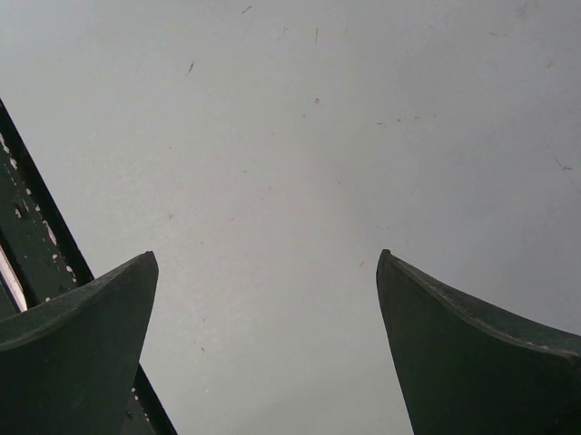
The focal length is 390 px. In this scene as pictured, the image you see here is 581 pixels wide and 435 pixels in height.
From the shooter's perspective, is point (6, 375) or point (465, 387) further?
point (465, 387)

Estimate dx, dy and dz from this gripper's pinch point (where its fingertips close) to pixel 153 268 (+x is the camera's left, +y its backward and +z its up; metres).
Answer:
(0.044, -0.001, -0.003)

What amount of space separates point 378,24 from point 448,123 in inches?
4.16

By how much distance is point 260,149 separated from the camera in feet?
1.112

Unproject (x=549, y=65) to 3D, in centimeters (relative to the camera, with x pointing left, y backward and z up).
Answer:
(-21.7, -33.8, 12.8)

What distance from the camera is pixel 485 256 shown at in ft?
1.085

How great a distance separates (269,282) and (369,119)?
6.43 inches

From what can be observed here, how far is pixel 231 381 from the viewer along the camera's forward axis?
330 millimetres

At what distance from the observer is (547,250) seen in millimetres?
330

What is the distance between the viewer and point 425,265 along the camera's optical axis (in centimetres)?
33.1

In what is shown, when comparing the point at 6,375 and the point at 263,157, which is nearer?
the point at 6,375

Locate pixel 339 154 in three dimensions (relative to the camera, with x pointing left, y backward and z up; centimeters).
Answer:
(-4.1, -33.7, 5.4)

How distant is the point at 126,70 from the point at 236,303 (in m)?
0.231

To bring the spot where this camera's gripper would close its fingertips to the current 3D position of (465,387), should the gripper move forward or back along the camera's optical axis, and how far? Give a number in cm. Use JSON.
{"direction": "back", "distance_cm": 6.4}

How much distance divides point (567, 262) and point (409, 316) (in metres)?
0.286

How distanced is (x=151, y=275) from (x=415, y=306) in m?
0.090

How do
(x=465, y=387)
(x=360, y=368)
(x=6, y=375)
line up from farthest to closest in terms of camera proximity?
(x=360, y=368) > (x=465, y=387) > (x=6, y=375)

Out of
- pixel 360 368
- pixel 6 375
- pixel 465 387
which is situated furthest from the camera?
pixel 360 368

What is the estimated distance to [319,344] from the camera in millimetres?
330

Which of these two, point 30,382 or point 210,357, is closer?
point 30,382

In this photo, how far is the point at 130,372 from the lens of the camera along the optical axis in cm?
11.8

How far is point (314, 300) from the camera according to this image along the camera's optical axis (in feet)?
1.089

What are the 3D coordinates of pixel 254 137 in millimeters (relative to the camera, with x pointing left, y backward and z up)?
(32, -340, 70)

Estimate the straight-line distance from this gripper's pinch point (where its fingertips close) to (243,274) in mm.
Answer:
190

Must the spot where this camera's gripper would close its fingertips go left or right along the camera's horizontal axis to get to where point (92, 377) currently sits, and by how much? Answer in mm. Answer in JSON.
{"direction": "left", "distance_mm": 38}

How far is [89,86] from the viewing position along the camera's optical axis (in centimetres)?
34.5

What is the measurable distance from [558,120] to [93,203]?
1.330 feet
